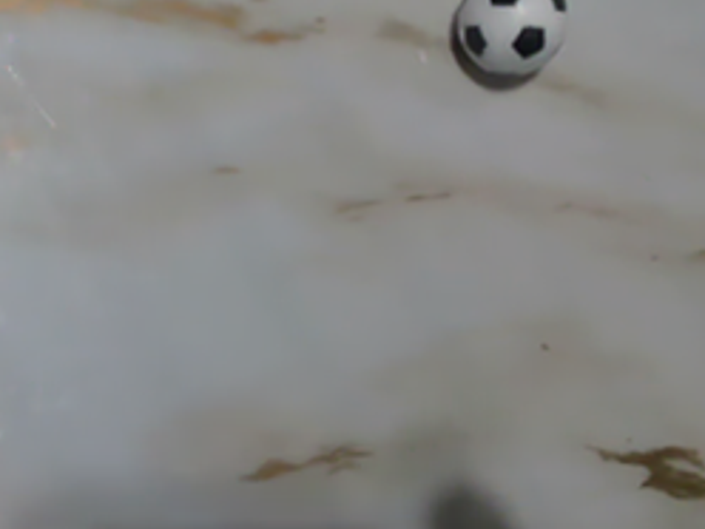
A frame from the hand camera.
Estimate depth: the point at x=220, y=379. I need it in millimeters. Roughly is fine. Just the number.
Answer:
423
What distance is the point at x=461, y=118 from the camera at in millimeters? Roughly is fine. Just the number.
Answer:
452
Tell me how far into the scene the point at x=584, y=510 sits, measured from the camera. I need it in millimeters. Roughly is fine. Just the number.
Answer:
458
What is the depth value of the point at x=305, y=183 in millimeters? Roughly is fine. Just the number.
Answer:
435
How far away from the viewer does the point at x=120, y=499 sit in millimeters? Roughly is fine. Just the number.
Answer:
411
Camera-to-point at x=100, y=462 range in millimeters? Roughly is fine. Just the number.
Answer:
410
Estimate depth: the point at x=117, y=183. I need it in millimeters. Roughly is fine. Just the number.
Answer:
417
